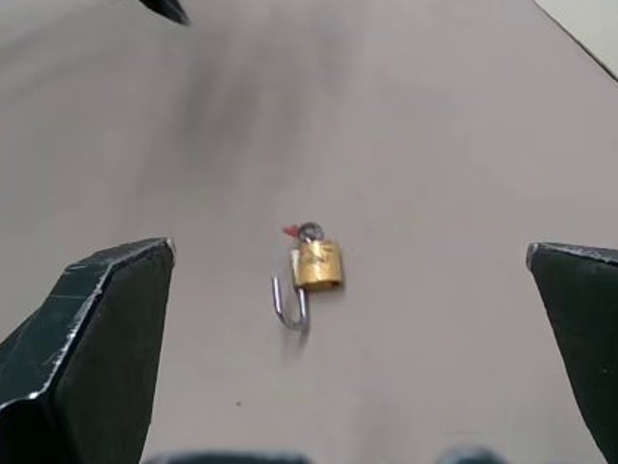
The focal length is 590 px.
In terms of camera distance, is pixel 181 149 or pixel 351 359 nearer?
pixel 351 359

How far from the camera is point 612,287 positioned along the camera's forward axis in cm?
7.8

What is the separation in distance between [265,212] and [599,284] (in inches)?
8.71

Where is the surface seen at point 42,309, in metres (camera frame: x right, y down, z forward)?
(-0.031, 0.009, 0.068)

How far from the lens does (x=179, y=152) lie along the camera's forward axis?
1.045 feet

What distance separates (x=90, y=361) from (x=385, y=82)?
0.30 metres

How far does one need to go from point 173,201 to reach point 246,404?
11.3 cm

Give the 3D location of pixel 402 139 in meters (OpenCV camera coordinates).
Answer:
(0.051, -0.050, 0.316)

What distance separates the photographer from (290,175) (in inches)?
12.08

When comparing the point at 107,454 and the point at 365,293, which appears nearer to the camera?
the point at 107,454

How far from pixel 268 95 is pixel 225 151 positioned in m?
0.05

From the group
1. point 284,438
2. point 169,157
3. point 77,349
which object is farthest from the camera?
point 169,157

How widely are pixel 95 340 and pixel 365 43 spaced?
1.072ft

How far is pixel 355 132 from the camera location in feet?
1.05

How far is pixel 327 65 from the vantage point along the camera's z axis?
1.157ft

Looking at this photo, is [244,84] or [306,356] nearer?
[306,356]

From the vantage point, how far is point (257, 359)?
0.25m

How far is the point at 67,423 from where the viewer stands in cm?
6.0

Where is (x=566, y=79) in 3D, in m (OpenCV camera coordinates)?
(0.147, -0.087, 0.328)

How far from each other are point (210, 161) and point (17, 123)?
0.12 metres

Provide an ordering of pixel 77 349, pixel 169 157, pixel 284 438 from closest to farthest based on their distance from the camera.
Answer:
pixel 77 349
pixel 284 438
pixel 169 157

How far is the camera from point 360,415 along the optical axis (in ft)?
0.77

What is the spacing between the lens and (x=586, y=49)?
0.34m
